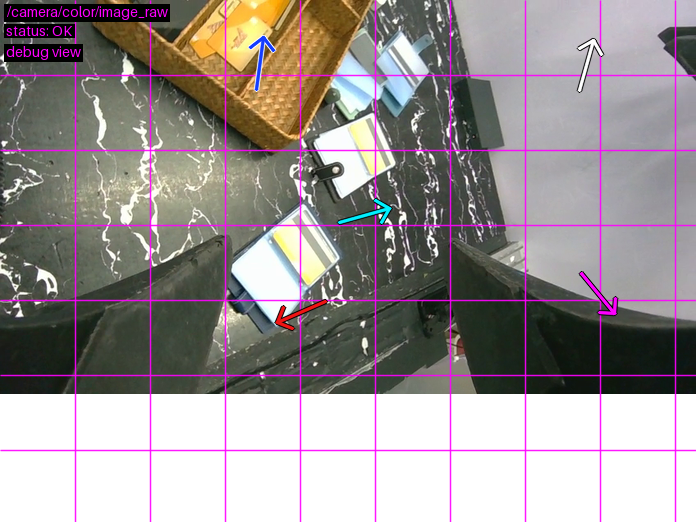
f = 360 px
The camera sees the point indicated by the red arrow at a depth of 436 mm.
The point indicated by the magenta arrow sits 68 mm from the camera.
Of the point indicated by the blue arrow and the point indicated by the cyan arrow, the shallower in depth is the point indicated by the blue arrow.
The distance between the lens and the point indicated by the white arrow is 674 mm.
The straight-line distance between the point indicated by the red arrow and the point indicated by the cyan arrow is 274 mm.
